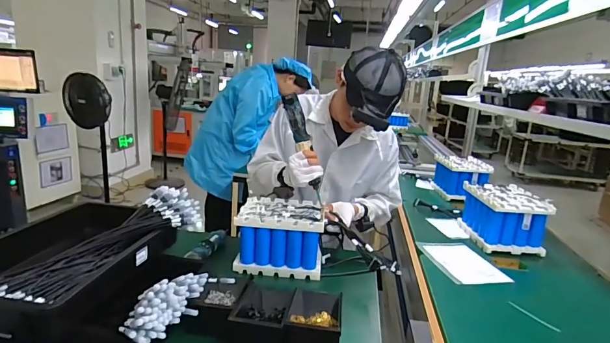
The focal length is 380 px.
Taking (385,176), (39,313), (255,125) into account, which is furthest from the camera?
(255,125)

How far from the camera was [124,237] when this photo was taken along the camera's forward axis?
0.850 metres

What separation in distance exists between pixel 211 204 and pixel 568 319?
1.907 metres

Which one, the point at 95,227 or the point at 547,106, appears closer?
the point at 95,227

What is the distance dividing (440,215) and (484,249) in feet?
0.897

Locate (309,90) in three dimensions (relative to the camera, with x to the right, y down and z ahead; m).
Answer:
(0.025, -0.481, 2.228)

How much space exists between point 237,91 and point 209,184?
22.86 inches

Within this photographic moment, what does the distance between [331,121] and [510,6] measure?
169.8 cm

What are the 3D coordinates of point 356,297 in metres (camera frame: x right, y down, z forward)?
(0.132, 0.325, 0.967)

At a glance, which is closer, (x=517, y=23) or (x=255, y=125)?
(x=517, y=23)

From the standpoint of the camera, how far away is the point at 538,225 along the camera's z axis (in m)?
1.043

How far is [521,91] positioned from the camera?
46.72 inches

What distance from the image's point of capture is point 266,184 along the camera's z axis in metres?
1.198

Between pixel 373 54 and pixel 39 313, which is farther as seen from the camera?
pixel 373 54

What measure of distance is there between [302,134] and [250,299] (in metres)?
0.443

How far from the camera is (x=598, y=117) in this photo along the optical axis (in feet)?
2.729

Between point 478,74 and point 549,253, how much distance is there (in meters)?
1.330

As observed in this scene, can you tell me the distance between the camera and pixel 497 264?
3.426 feet

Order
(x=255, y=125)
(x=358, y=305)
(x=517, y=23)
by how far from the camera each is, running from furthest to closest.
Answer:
(x=255, y=125)
(x=517, y=23)
(x=358, y=305)

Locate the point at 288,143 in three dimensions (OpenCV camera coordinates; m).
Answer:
(-0.053, -0.091, 1.208)

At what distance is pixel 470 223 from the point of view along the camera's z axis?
3.916 feet

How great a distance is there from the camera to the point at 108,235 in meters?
0.849

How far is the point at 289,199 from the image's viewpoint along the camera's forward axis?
44.60 inches
